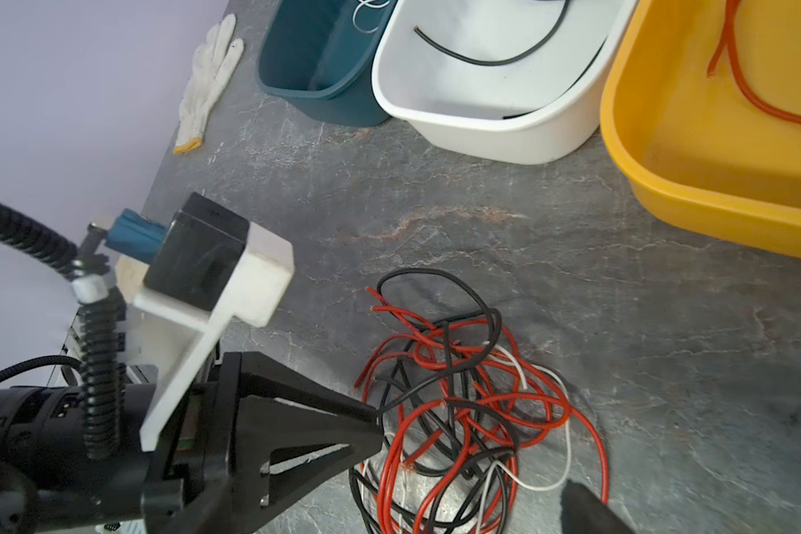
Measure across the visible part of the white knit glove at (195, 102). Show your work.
Physical span ~ 21.4 cm
Edges: (174, 151), (234, 16)
Span in the image = sqrt((234 - 174)**2 + (151 - 16)**2) = 148 px
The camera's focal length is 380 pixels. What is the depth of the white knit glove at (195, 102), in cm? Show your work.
Depth = focal length * physical span / span in the image = 380 * 21.4 / 148 = 54.9 cm
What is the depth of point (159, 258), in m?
0.127
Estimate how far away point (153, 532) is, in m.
0.138
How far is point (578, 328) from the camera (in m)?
0.225
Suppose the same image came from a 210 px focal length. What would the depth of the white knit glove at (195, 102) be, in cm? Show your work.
Depth = focal length * physical span / span in the image = 210 * 21.4 / 148 = 30.4 cm
